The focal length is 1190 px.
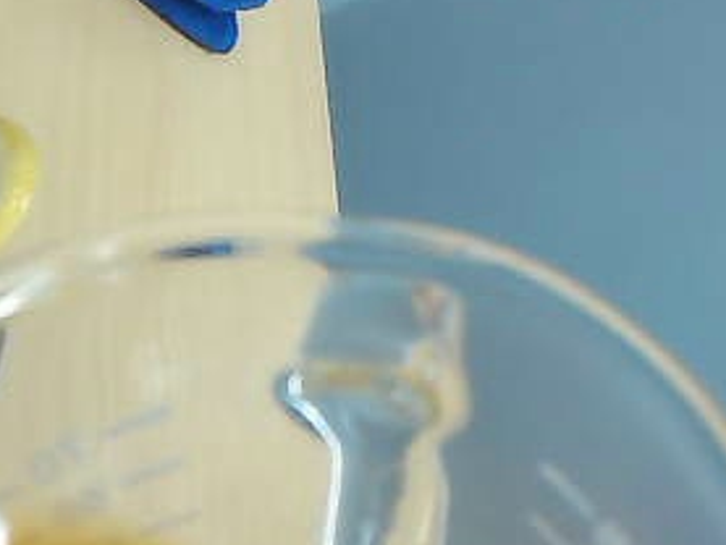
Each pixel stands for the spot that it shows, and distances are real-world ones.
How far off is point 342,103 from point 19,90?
6.295ft

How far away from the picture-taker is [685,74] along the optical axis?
196.8 centimetres

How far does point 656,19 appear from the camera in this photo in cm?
205.7

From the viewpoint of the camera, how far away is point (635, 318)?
5.989 feet

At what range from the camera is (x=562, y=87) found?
2.104 meters

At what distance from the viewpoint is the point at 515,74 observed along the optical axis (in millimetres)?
2177

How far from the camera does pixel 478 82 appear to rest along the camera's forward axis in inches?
87.29

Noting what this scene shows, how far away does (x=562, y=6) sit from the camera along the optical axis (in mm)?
2193

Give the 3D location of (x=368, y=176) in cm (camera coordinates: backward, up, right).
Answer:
(-226.6, 18.2, 1.0)

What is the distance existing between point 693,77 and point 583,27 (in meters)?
0.268

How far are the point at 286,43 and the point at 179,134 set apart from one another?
7.28 inches

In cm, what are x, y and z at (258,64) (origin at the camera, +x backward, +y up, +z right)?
(-72.2, 12.7, -6.4)

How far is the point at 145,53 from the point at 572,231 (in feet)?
4.642

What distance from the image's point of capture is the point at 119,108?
0.567 m

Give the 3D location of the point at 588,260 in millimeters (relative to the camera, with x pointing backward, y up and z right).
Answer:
(-1907, 18, 362)

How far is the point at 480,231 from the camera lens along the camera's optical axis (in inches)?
80.78
